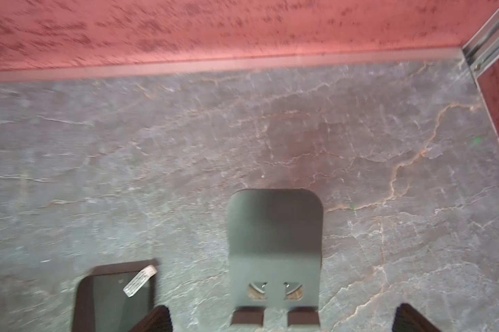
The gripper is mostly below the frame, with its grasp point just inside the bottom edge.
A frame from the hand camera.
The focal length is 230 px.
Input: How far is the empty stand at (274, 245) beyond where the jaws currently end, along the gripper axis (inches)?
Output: 2.9 inches more.
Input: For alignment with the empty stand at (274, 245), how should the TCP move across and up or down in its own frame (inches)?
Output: The gripper should go 0.1 inches to the left and 1.0 inches down.
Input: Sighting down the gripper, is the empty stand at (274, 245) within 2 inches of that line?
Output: yes
